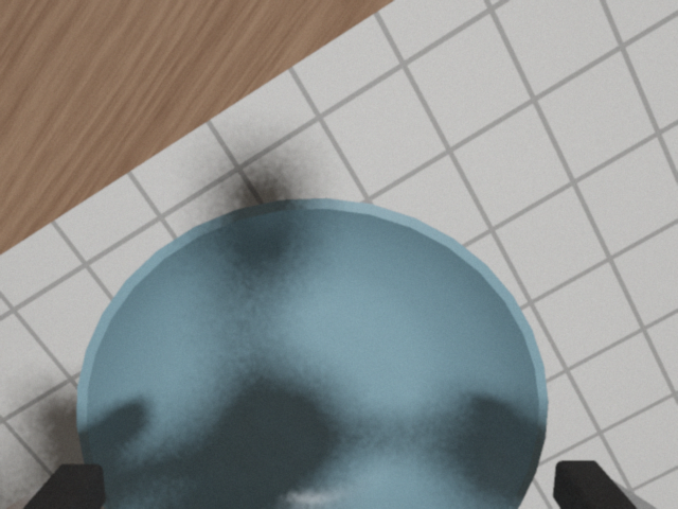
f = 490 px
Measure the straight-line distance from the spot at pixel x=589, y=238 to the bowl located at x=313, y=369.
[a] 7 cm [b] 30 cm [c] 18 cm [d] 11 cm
d
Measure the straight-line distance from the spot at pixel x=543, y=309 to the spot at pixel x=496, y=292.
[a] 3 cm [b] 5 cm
b
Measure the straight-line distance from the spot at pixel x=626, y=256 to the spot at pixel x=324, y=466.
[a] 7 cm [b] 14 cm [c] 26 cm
b
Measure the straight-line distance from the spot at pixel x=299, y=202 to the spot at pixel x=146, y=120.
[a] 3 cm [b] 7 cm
b
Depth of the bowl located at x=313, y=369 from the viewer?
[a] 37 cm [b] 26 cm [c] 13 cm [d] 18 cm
d
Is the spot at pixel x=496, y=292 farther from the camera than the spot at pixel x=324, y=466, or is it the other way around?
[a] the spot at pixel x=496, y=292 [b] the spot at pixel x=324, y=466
b
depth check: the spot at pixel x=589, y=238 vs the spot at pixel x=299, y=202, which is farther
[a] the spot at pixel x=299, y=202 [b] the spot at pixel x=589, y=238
b
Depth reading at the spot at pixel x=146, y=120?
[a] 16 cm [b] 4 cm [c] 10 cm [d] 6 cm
a
